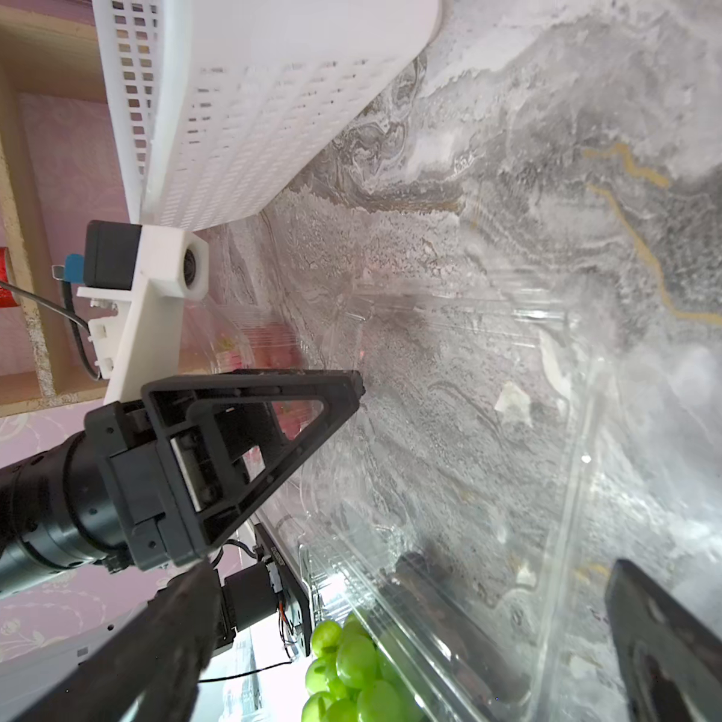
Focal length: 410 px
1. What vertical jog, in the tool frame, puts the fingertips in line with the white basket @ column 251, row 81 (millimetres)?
Up by 106 millimetres
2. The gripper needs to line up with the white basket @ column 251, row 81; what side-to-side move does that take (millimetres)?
Left by 63 millimetres
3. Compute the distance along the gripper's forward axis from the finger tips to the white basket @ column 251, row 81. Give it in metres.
About 0.125 metres
